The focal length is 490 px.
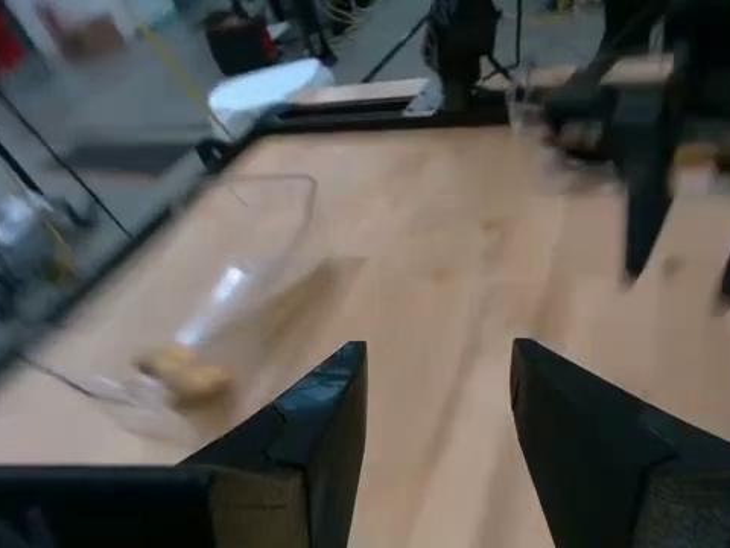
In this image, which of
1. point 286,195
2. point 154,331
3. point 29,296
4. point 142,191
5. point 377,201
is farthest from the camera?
point 142,191

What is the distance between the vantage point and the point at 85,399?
0.50m

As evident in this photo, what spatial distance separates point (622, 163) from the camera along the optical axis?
235 mm

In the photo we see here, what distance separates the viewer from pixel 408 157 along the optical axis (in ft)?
2.25

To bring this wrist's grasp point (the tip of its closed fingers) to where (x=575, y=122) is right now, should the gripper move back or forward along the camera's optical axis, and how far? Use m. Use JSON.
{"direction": "forward", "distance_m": 0.143}

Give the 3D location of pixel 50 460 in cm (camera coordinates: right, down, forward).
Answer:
(-28.4, 16.8, 45.1)

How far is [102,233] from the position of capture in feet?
8.70

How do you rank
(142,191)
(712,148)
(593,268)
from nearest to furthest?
1. (712,148)
2. (593,268)
3. (142,191)

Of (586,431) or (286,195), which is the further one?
(286,195)

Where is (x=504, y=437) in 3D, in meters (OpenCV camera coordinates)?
(0.099, 0.116, 0.343)

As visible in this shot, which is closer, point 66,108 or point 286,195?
point 286,195

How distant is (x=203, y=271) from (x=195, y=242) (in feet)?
0.25

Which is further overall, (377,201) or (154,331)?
(377,201)

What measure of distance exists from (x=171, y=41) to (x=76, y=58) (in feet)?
3.89

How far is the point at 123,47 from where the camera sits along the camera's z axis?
17.828ft

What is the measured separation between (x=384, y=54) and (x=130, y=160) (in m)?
1.90

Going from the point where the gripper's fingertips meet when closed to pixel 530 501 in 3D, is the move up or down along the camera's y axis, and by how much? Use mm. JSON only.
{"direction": "down", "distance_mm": 125}

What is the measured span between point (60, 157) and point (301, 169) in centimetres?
365.0

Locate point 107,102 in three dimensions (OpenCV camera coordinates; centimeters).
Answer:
(-226.1, -150.3, 441.5)

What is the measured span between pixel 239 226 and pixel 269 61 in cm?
374.8

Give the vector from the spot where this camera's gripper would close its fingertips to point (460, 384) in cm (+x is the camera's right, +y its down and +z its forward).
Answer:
(6.1, 6.7, 27.9)

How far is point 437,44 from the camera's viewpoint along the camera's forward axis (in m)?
0.66

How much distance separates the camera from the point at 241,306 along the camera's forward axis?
0.54 metres

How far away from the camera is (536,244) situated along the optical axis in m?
0.48

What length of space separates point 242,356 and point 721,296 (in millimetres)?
394

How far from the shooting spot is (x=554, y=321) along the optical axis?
1.333 feet

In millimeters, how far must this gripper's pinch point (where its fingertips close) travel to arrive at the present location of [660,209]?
181
